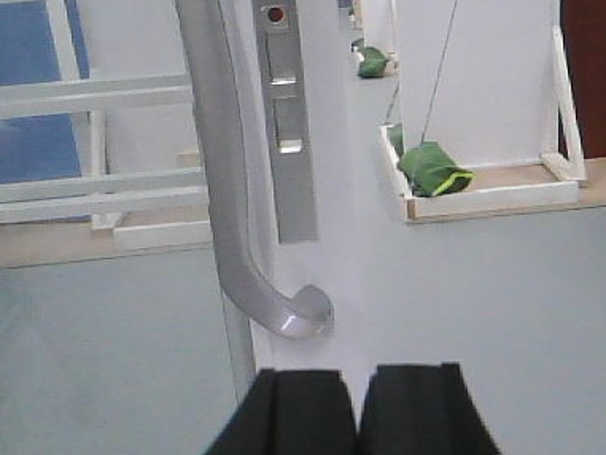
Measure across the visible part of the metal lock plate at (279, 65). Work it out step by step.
Real size ~ 2.6 cm
Edges: (260, 67), (301, 63)
Size in pixels = sqrt((301 - 260)**2 + (67 - 63)**2) = 41 px
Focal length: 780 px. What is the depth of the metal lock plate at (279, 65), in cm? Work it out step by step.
Depth = focal length * real size / size in pixels = 780 * 2.6 / 41 = 49.5 cm
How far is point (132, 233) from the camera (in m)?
0.528
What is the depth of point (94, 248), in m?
0.533
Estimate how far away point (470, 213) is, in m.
2.973
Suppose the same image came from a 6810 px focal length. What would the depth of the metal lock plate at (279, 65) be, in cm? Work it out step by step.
Depth = focal length * real size / size in pixels = 6810 * 2.6 / 41 = 431.9 cm
